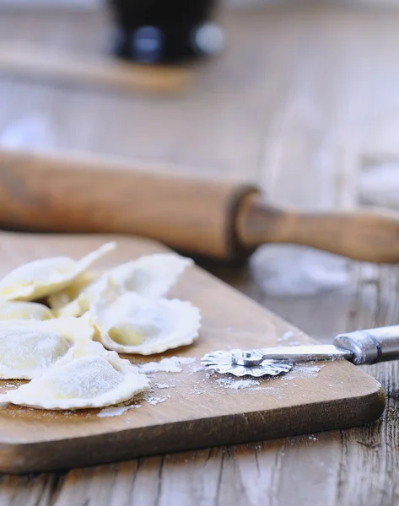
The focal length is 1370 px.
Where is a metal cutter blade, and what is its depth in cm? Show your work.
Pixel: (243, 370)
Edge pixels: (201, 360), (289, 370)
Size in the image = √((289 - 201)² + (370 - 360)²) = 89 px
Physical size ≈ 4.0 cm
Distance from the camera = focal length × physical size / size in the image = 1370 × 4.0 / 89 = 61.6 cm
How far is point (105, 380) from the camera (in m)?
0.58
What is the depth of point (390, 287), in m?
0.80
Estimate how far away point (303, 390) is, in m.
0.60
